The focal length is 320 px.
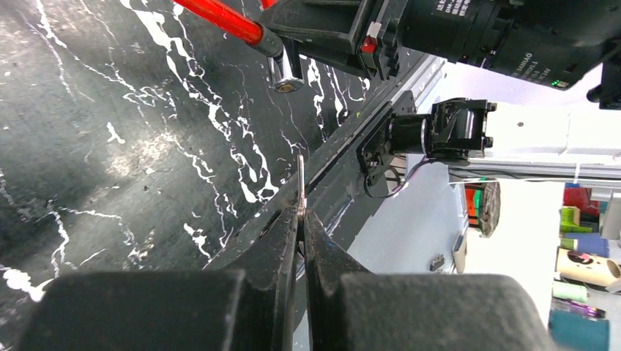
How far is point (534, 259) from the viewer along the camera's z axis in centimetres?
236.2

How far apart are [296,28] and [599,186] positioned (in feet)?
2.388

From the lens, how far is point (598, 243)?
2425 mm

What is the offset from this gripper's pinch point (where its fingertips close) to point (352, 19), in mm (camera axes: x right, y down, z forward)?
(33, -120, 52)

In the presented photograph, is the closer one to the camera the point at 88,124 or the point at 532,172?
the point at 88,124

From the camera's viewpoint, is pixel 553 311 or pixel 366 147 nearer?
pixel 366 147

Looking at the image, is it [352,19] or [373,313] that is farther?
[352,19]

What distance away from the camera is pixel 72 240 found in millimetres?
199

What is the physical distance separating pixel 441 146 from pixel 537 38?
0.865 ft

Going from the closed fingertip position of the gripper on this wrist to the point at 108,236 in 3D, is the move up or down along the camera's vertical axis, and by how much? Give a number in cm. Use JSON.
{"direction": "down", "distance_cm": 2.2}

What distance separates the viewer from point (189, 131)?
255 millimetres

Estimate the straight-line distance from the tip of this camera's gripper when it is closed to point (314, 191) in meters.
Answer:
0.239

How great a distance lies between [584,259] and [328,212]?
2836 millimetres

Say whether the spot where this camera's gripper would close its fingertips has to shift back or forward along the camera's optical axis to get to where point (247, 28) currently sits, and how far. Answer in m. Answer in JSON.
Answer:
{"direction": "forward", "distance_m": 0.050}

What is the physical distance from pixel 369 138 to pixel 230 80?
245mm

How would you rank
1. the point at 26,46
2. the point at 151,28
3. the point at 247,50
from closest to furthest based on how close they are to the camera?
the point at 26,46
the point at 151,28
the point at 247,50

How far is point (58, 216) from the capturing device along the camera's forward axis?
0.193 meters

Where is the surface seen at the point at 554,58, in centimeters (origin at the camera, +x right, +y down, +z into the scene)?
(13.9, -6.6, 17.3)

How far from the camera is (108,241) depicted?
0.707 ft

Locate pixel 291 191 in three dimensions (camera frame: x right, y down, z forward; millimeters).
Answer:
(-15, 14, 354)

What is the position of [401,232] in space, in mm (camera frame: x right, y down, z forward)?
(180, 100, 589)

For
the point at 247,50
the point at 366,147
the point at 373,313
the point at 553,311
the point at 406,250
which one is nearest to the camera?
the point at 373,313

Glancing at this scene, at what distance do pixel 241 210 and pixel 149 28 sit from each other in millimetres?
166

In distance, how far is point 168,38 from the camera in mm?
236

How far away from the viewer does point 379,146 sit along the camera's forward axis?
487mm

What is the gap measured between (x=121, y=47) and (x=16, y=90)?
0.066 m

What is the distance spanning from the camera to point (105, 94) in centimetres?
20.8
